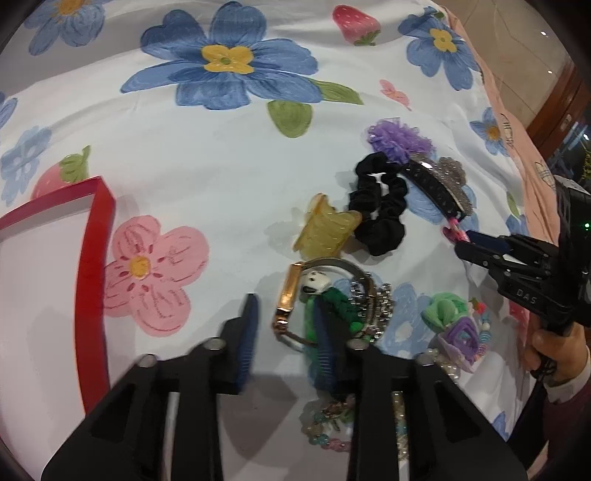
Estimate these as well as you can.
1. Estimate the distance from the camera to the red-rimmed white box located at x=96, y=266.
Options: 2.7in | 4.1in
4.1in
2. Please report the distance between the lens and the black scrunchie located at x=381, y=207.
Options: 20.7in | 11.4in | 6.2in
6.2in
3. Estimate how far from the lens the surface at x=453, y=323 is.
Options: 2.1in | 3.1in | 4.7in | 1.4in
4.7in
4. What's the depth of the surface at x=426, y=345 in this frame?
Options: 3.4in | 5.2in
5.2in
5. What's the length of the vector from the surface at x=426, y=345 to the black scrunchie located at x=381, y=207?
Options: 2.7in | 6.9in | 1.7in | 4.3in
4.3in
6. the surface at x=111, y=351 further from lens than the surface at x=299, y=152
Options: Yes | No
No
